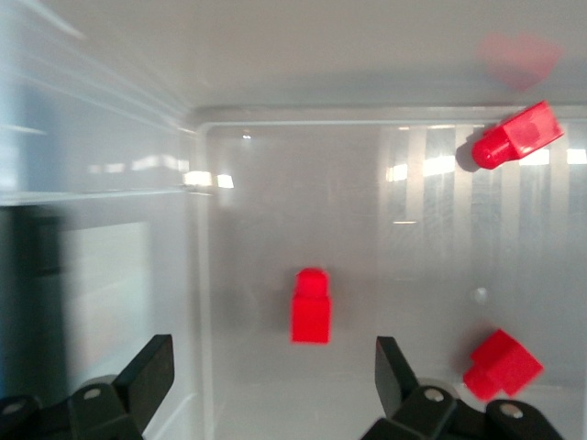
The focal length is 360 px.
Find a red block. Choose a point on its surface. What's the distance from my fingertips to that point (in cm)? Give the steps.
Where the fingertips would meet: at (274, 358), depth: about 16.4 cm
Red block: at (506, 367), depth: about 28.8 cm
Forward = object depth - fingertip depth = 28.8 - 16.4 = 12.4 cm
Right of the fingertips: about 18.2 cm
Down from the fingertips: about 5.5 cm
Straight-line distance = sqrt(forward^2 + right^2 + down^2) = sqrt(12.4^2 + 18.2^2 + 5.5^2) = 22.7 cm
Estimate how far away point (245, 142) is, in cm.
31.1
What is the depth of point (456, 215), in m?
0.309
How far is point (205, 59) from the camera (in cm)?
21.3
